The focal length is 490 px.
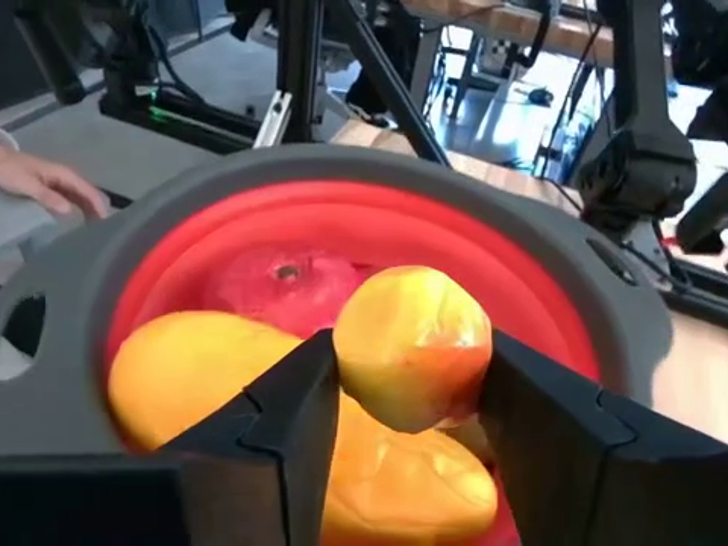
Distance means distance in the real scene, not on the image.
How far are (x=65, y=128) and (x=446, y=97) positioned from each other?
1.832 meters

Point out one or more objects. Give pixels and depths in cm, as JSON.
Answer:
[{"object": "small orange fruit", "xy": [411, 348], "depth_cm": 8.9}, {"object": "red apple", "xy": [285, 285], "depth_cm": 18.8}]

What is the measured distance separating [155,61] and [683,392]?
2.274 feet

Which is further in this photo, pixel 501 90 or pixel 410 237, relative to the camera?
pixel 501 90

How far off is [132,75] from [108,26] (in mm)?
59

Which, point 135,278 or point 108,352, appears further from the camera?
point 135,278

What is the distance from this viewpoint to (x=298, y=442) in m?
0.065

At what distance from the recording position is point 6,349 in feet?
0.469

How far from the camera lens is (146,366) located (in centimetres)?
13.4

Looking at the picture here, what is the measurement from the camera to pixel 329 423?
0.089 metres

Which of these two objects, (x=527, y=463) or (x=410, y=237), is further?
(x=410, y=237)

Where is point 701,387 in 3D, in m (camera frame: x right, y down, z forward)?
(0.314, 0.107, 0.451)

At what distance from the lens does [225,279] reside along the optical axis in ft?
0.661

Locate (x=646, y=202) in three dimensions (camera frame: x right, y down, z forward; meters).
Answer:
(0.265, -0.066, 0.455)

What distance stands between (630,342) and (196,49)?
10.429 feet

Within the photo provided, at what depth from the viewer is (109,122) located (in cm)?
215.9

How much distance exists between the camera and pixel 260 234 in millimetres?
228

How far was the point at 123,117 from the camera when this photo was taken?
0.642m
